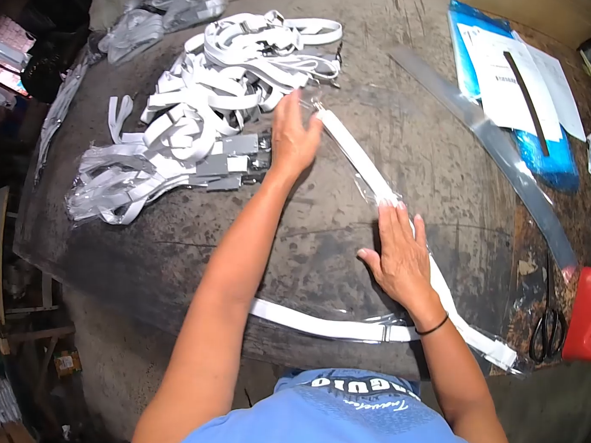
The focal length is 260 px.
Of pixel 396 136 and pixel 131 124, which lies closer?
pixel 396 136

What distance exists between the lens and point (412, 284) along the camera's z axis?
0.35m

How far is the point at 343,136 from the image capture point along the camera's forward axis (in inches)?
17.93

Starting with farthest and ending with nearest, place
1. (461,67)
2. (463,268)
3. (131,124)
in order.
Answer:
(131,124), (461,67), (463,268)

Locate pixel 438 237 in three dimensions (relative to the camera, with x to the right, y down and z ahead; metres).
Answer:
(0.247, 0.027, 0.405)

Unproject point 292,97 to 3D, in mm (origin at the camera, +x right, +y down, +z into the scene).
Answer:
(-5, -214, 417)

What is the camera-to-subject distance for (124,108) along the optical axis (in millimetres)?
589

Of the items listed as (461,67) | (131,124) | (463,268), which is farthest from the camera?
(131,124)

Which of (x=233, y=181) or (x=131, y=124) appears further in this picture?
(x=131, y=124)

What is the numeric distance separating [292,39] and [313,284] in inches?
19.99

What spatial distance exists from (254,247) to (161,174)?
29.3 centimetres

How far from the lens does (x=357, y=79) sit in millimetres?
481

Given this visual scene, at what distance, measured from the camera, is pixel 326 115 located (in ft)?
1.51

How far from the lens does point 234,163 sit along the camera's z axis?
486mm

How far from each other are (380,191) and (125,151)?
1.848 ft

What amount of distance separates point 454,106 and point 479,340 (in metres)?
0.45

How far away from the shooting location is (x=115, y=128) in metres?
0.59

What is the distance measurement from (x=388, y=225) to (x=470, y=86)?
38.0 cm

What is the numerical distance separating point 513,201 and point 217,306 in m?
0.54

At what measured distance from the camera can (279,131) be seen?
414 mm

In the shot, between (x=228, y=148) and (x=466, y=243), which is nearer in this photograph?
(x=466, y=243)

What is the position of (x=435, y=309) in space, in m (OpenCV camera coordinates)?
(0.205, 0.128, 0.327)

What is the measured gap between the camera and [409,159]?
43.8 cm
